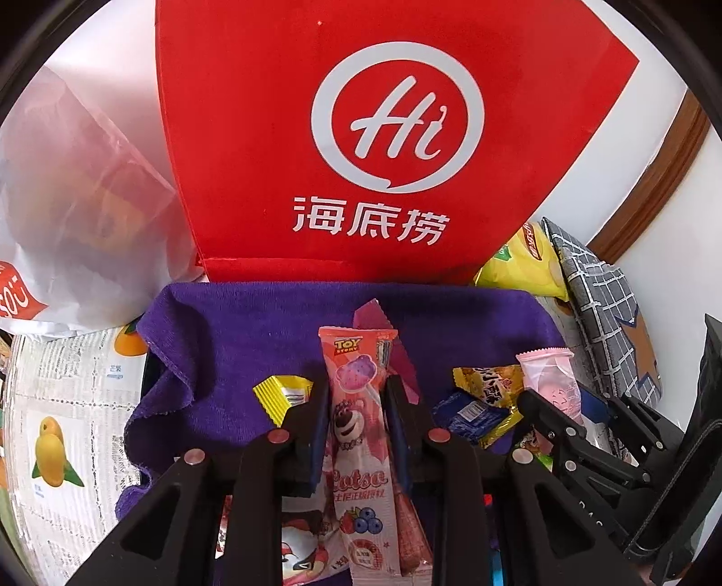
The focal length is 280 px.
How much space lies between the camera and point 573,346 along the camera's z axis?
27.4cm

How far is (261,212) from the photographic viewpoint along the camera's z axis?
14.4 centimetres

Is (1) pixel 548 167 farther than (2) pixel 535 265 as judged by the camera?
No

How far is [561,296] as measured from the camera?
0.953 feet

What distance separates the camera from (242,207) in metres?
0.139

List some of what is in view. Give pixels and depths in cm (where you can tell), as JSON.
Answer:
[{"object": "tall red paper bag", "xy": [343, 135], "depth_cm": 11.0}, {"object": "purple cloth", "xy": [253, 329], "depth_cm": 19.7}, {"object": "white plastic bag", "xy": [77, 189]}, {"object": "fruit-print tablecloth", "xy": [59, 406]}]

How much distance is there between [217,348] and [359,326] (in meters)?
0.108

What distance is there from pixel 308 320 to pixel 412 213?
108 millimetres

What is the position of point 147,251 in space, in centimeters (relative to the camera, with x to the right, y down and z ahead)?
(-14.9, -4.4, 15.2)

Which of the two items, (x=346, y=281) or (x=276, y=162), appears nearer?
(x=276, y=162)

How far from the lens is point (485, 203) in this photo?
152 mm

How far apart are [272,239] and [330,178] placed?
57mm

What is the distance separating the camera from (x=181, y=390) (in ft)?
0.488

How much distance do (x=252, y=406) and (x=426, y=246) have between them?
0.163 m

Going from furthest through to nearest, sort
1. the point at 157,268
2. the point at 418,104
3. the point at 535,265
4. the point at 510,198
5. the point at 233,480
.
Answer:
the point at 535,265 → the point at 157,268 → the point at 510,198 → the point at 418,104 → the point at 233,480

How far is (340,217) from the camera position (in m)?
0.156

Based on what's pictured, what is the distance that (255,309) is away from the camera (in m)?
0.193

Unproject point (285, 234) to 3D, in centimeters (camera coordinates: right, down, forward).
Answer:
(-4.4, -4.9, 16.3)
